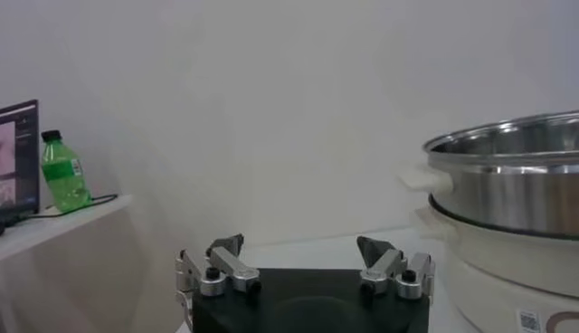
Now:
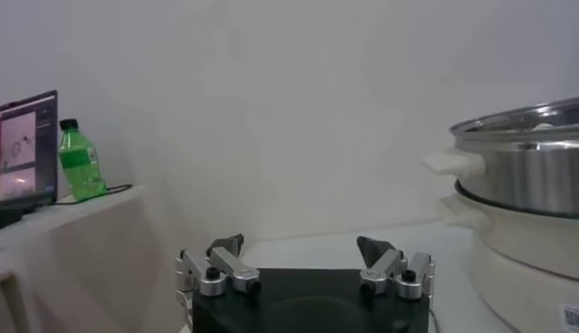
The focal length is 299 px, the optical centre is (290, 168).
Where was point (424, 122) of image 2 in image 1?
[403, 133]
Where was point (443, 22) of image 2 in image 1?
[420, 38]
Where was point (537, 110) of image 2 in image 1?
[500, 126]
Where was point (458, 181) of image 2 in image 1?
[431, 195]
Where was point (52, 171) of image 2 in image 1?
[34, 182]
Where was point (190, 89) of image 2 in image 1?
[175, 98]
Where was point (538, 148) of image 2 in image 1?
[498, 172]
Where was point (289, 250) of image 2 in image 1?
[274, 257]
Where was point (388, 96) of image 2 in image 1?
[369, 107]
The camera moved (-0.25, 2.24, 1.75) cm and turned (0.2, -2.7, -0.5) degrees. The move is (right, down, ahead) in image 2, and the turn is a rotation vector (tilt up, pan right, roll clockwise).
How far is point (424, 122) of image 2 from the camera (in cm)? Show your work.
Match in image 1: (403, 133)
Lens distortion: small
With the camera's turn undone = (403, 133) rotated by (-0.2, 2.7, 0.5) degrees = (420, 134)
Disparity in y = 134 − 122 = 12 px
Pixels from centre = 134 − 168 = -34 px
Depth = (focal length × move down − pixels from centre × move ahead) / disparity = (299 × 2.24 − (-34) × 1.75) / 12 = (669.76 − (-59.5)) / 12 = 729.26 / 12 = 60.8 cm
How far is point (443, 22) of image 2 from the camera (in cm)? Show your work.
Match in image 1: (420, 38)
Lens distortion: small
With the camera's turn undone = (420, 38) rotated by (-0.2, 2.7, 0.5) degrees = (438, 38)
Disparity in y = 38 − 22 = 16 px
Pixels from centre = 38 − 168 = -130 px
Depth = (focal length × move down − pixels from centre × move ahead) / disparity = (299 × 2.24 − (-130) × 1.75) / 16 = (669.76 − (-227.5)) / 16 = 897.26 / 16 = 56.1 cm
